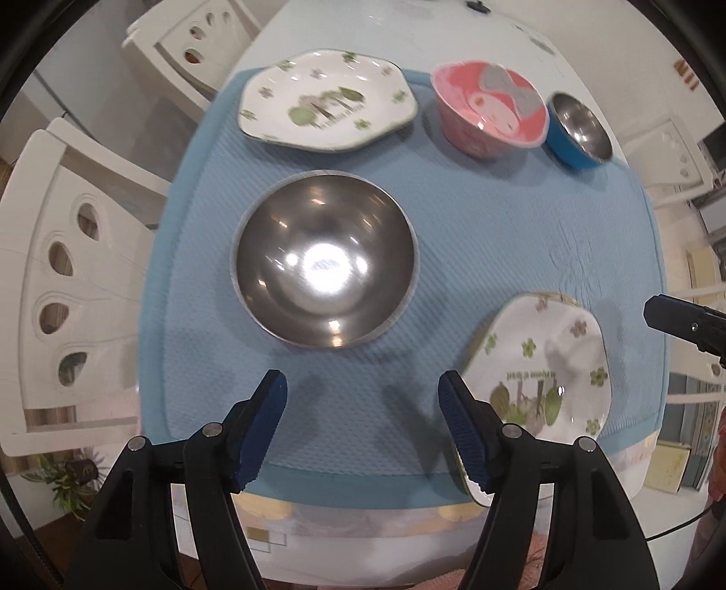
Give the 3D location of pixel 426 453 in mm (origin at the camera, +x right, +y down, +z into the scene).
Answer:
(59, 136, 218)

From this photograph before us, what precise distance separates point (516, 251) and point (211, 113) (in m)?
0.404

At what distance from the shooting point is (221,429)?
0.072 metres

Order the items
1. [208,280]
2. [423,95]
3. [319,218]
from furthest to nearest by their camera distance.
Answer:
[423,95]
[208,280]
[319,218]

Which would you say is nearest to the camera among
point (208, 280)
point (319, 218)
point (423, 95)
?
point (319, 218)

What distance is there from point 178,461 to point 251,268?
0.141 meters

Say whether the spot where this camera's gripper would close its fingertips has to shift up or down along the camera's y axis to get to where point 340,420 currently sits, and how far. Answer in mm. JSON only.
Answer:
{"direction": "down", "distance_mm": 65}

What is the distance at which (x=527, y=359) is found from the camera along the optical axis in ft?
0.728

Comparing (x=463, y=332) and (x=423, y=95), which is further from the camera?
(x=423, y=95)

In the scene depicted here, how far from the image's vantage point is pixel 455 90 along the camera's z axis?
0.819ft

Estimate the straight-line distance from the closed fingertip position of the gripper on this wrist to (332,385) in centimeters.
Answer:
10.0

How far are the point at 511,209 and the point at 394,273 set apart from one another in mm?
180

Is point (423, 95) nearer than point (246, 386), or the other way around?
point (246, 386)

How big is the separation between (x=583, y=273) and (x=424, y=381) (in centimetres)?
25.1

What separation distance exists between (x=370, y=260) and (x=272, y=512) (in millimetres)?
248

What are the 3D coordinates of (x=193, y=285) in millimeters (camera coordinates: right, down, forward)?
(-157, -15, 225)

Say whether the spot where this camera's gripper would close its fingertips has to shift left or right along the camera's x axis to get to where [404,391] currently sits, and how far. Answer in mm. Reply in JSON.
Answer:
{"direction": "right", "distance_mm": 37}

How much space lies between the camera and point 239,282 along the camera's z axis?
17.3 centimetres

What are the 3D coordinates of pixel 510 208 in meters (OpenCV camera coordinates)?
(0.167, -0.104, 0.266)

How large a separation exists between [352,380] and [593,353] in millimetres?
258

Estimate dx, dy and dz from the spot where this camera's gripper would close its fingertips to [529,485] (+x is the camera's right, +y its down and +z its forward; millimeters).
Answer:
(43, 12, -81)

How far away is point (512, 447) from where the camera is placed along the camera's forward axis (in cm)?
6.4

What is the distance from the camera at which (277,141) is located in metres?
0.228

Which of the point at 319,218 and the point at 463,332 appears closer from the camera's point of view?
the point at 319,218

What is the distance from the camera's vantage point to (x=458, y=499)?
0.694 ft

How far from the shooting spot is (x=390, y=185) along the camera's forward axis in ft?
0.840

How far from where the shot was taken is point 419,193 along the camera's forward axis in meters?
0.257
